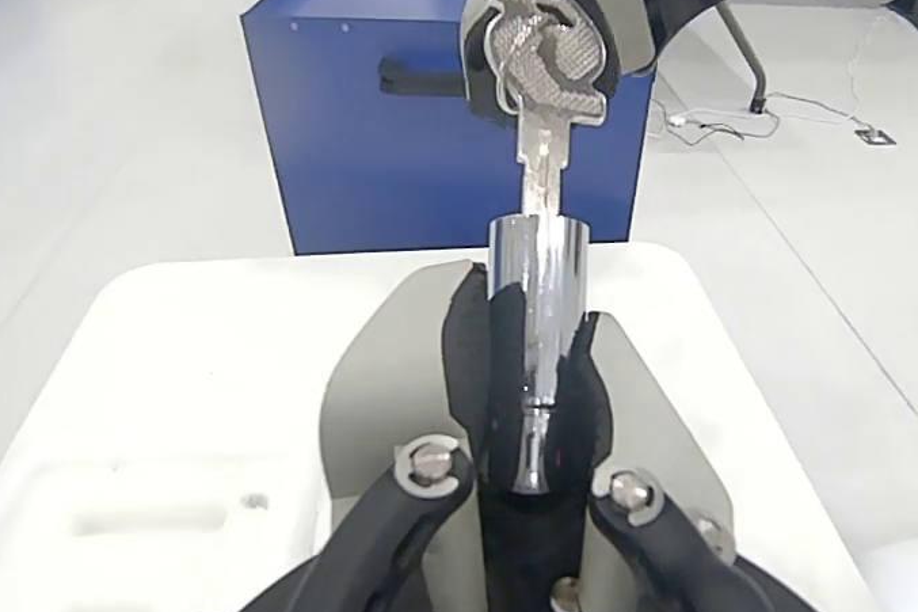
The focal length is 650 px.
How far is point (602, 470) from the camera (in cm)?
9.2
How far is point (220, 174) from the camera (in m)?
2.031
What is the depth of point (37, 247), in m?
1.689
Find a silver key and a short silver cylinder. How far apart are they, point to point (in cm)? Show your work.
Silver key: pixel (544, 45), depth ≈ 14.3 cm
Short silver cylinder: pixel (537, 254), depth ≈ 12.0 cm
Difference across the image ≈ 4.9 cm
Depth difference = 14.3 − 12.0 = 2.3 cm
Distance = √(difference across the image² + depth difference²) = √(4.9² + 2.3²) = 5.4 cm
